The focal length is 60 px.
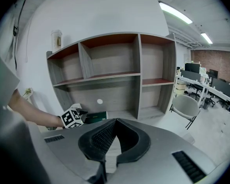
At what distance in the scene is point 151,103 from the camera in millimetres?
505

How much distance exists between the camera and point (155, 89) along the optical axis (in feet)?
1.463

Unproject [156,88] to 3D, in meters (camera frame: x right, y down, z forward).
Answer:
(0.357, -0.027, 0.441)

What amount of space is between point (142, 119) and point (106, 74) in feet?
1.407

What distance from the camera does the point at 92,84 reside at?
454 mm

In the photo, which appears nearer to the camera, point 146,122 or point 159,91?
point 146,122

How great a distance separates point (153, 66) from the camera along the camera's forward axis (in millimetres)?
373

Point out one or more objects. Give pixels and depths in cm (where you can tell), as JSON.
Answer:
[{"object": "shelf", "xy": [138, 67], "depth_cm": 28.9}, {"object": "grey chair", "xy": [187, 106]}]

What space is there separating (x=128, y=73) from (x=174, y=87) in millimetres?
345

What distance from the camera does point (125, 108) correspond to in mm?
536

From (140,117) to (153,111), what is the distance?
143 mm

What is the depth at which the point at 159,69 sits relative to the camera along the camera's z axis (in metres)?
0.378

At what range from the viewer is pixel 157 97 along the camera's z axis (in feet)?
1.554

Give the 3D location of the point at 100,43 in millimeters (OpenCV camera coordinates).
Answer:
(-99, -304, 306)

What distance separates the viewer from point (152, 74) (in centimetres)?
40.0

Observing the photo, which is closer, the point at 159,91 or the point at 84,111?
the point at 84,111

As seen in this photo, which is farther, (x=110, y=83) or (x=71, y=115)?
(x=110, y=83)

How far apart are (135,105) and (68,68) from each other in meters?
0.636
